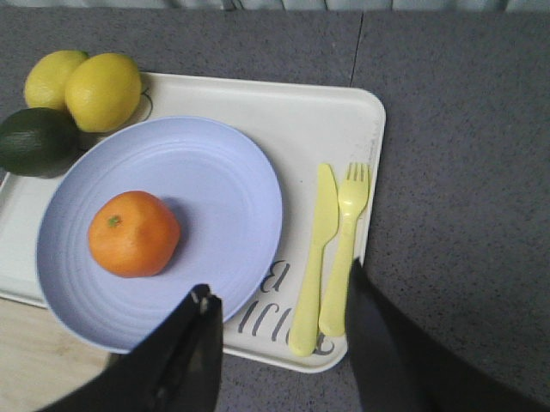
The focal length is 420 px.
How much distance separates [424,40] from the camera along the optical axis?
1.424ft

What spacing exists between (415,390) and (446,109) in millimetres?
378

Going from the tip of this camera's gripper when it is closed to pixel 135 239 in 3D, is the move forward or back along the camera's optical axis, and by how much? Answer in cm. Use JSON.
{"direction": "forward", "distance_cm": 20.9}

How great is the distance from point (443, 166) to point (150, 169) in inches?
10.98

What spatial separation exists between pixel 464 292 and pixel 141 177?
0.31m

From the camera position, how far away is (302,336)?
33.2 cm

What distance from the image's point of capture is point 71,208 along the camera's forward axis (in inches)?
15.77

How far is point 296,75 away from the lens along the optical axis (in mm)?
447

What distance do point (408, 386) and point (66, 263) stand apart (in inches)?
14.87

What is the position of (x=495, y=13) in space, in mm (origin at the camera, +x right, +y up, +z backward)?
(225, 185, -431)

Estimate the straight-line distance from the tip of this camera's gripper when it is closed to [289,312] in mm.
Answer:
238

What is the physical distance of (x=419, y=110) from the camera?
1.319 ft

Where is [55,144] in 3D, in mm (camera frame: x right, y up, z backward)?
(-206, 49, -405)

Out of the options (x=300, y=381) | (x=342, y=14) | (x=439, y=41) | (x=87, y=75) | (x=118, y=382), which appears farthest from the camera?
(x=342, y=14)

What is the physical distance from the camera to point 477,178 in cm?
36.7

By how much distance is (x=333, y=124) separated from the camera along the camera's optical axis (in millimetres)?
411

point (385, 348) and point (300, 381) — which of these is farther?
point (300, 381)

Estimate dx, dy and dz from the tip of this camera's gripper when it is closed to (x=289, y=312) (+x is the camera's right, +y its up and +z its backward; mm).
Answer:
(11, -63, -229)

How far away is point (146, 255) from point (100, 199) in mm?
125

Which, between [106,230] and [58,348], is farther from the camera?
[58,348]

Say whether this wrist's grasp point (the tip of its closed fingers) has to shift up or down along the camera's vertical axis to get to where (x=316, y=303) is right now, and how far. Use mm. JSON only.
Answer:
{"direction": "down", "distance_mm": 55}

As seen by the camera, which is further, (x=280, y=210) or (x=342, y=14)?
(x=342, y=14)

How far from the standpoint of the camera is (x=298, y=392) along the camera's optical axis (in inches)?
12.70

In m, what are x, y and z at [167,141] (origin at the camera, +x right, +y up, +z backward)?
(-0.109, 0.057, -0.438)

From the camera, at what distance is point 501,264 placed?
0.34m

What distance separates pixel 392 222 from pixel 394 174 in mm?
46

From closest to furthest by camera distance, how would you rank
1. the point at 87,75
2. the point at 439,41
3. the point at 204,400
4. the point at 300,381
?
the point at 204,400
the point at 300,381
the point at 87,75
the point at 439,41
